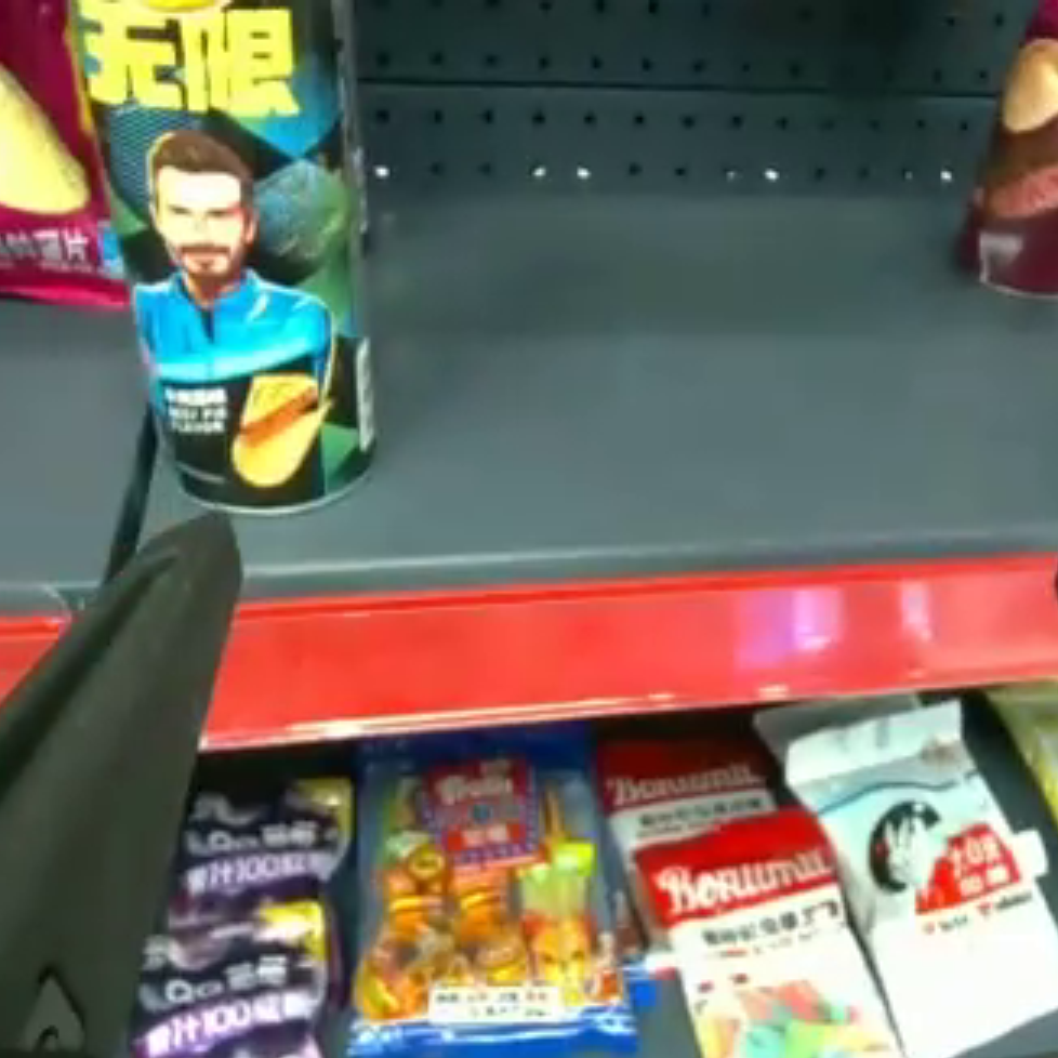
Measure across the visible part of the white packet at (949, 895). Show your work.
Physical size ≈ 21.2 cm
Endpoints: (867, 713), (1010, 1030)
Apparent size = √((1010 - 867)² + (1030 - 713)²) = 348 px
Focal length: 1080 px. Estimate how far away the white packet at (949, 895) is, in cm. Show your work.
Distance from the camera = focal length × physical size / apparent size = 1080 × 21.2 / 348 = 65.8 cm
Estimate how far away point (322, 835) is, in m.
0.693
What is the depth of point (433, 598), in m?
0.299
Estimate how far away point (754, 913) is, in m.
0.659
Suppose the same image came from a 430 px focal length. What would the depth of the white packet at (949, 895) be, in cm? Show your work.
Distance from the camera = focal length × physical size / apparent size = 430 × 21.2 / 348 = 26.2 cm
